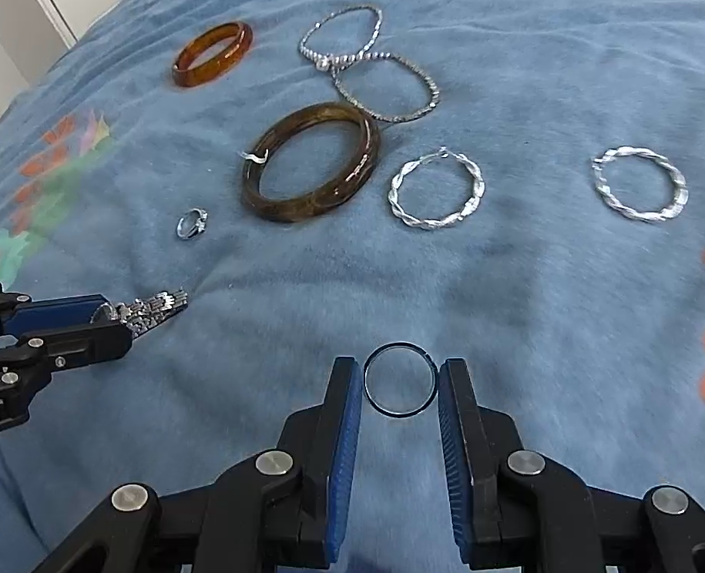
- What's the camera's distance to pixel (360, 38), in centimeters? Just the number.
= 27.9
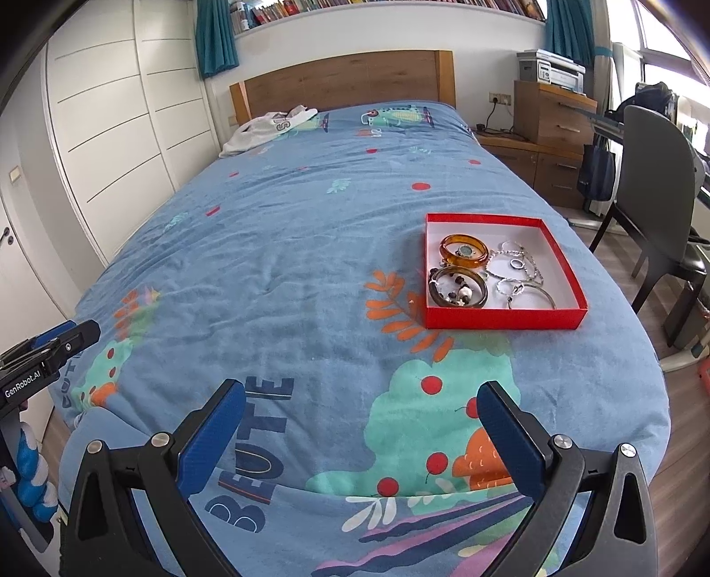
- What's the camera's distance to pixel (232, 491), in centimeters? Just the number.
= 20.5
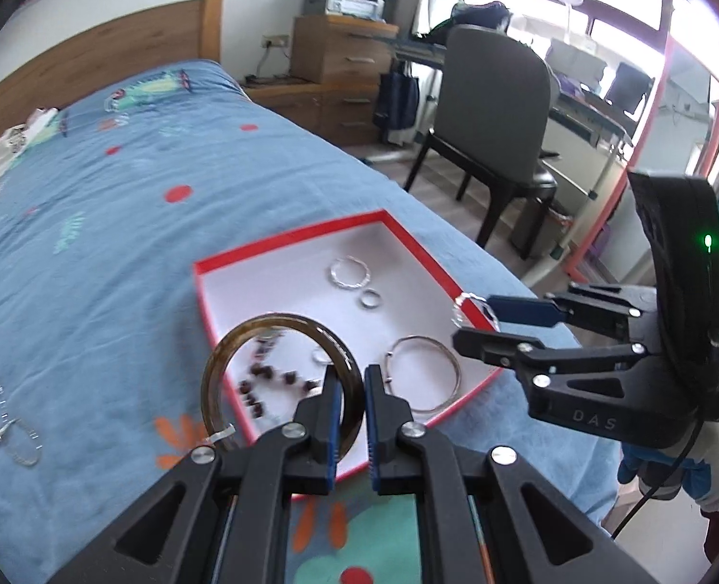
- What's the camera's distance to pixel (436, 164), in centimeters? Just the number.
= 172.9
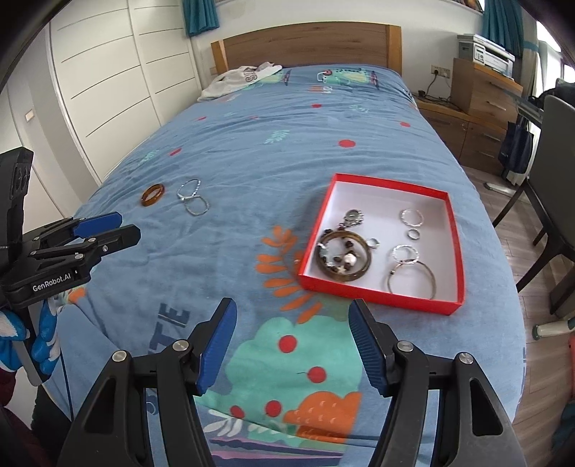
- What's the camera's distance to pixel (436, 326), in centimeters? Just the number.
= 21.0
